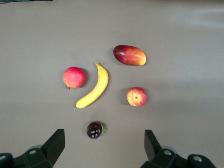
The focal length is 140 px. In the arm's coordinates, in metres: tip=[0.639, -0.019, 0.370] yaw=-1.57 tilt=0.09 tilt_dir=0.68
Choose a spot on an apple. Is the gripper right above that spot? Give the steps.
Apple: pixel (136, 96)
Where the gripper would land: (115, 99)
Gap right in the image ≈ 0.076 m
Gap up in the image ≈ 0.015 m
Image right, in the arm's axes = (cos(yaw), sin(yaw)) = (cos(-1.57), sin(-1.57)) = (0.001, -1.000)
Image up, in the arm's axes = (-sin(yaw), cos(yaw)) = (1.000, 0.001)
Move = gap right × image right + gap up × image up = 0.076 × (0.001, -1.000) + 0.015 × (1.000, 0.001) = (0.015, -0.076) m
Goal = tip + move = (0.639, -0.019) + (0.015, -0.076) = (0.654, -0.095) m
Length of the move = √(0.015² + (-0.076)²) = 0.077 m
Lined up (within 0.02 m)? 0.077 ≥ 0.02, so no
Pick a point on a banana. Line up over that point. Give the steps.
Banana: pixel (94, 89)
Where the gripper would land: (115, 99)
Gap right in the image ≈ -0.077 m
Gap up in the image ≈ 0.042 m
Image right, in the arm's axes = (cos(yaw), sin(yaw)) = (cos(-1.57), sin(-1.57)) = (0.001, -1.000)
Image up, in the arm's axes = (-sin(yaw), cos(yaw)) = (1.000, 0.001)
Move = gap right × image right + gap up × image up = -0.077 × (0.001, -1.000) + 0.042 × (1.000, 0.001) = (0.042, 0.077) m
Goal = tip + move = (0.639, -0.019) + (0.042, 0.077) = (0.681, 0.058) m
Length of the move = √(0.042² + 0.077²) = 0.088 m
Lined up before moving (within 0.02 m)? 0.088 ≥ 0.02, so no
